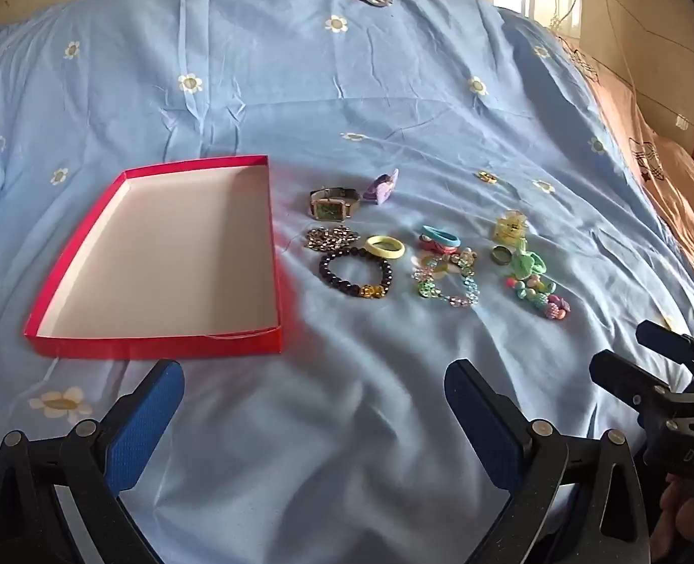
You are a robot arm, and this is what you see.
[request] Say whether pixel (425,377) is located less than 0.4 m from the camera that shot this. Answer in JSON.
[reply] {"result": true}
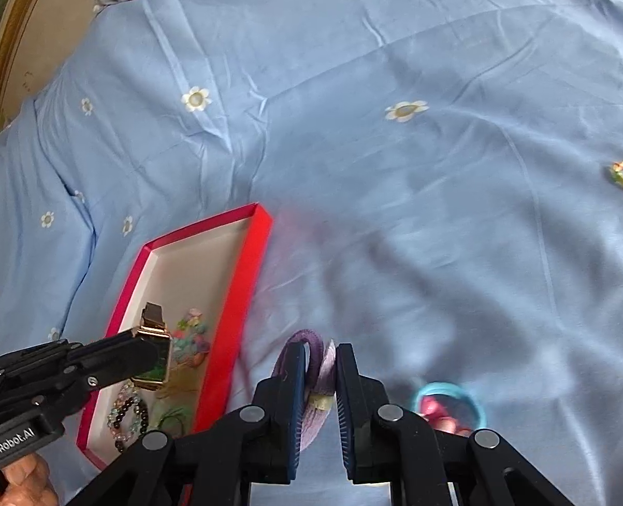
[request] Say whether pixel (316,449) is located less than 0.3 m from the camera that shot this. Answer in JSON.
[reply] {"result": true}
